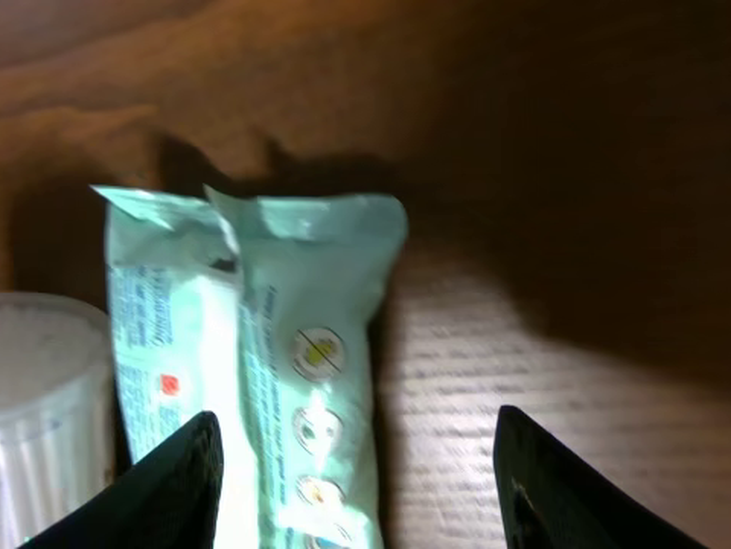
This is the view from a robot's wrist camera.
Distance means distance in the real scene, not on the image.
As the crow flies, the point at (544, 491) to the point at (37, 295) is 17.6 cm.
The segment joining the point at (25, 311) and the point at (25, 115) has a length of 6.5 cm.
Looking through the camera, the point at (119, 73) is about 14.3 cm away.
